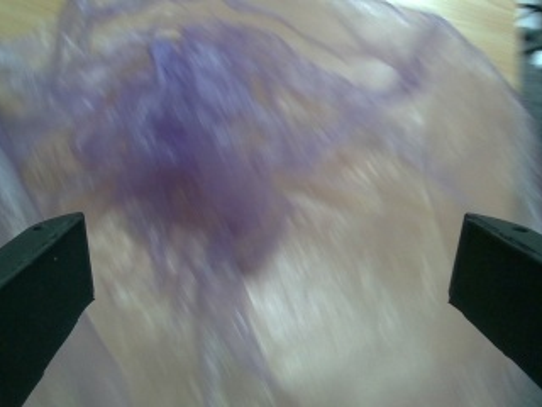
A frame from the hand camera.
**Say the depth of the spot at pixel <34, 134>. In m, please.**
Around 0.223 metres

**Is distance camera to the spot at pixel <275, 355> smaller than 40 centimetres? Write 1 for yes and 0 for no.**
1

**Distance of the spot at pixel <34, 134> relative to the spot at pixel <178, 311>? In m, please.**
Around 0.149 metres

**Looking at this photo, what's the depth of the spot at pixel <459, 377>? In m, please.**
Around 0.198 metres

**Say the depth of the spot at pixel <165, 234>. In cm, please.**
Around 20.5 centimetres

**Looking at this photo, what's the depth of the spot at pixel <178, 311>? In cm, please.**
Around 18.8 centimetres

